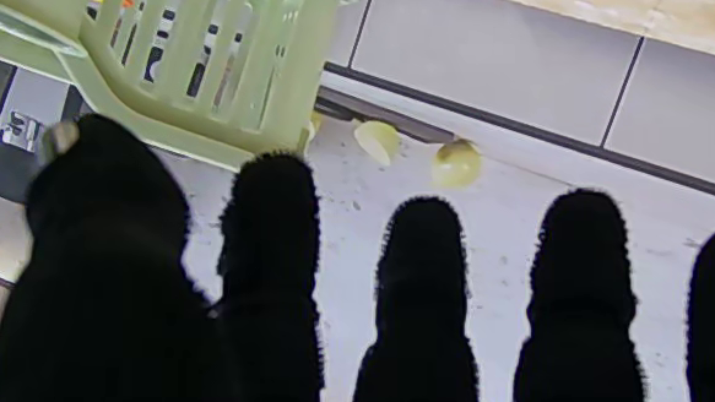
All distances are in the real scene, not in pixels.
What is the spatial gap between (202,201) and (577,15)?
0.41m

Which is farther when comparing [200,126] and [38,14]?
[200,126]

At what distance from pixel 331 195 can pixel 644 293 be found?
29.3cm

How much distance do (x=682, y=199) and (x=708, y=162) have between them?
3.5 centimetres

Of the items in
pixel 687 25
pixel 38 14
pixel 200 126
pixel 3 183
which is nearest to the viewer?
pixel 38 14

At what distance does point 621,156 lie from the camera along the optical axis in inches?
20.69

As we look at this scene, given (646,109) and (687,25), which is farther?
(646,109)

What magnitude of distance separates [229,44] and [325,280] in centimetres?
28.3

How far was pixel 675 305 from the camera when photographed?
19.82 inches

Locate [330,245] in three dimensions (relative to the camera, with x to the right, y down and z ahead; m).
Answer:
(-0.023, 0.042, 0.633)

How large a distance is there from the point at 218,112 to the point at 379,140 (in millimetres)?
234

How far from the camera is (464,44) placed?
0.59 m

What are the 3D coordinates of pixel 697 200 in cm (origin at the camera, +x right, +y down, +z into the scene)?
(26.8, -0.1, 50.0)

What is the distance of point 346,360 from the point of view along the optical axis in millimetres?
618

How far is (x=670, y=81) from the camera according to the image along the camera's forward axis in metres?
0.51

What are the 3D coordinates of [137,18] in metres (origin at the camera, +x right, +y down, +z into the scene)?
(-0.118, -0.099, 0.388)

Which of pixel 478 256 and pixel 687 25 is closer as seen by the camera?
pixel 687 25

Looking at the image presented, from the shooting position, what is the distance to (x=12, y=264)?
0.76 metres

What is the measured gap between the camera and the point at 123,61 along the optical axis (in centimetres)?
37.7

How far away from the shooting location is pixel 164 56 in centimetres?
39.2

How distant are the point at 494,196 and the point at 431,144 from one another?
2.98 inches

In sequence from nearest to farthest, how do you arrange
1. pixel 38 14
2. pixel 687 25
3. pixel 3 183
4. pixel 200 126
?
pixel 38 14, pixel 200 126, pixel 687 25, pixel 3 183

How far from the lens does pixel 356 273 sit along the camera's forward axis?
2.032 feet
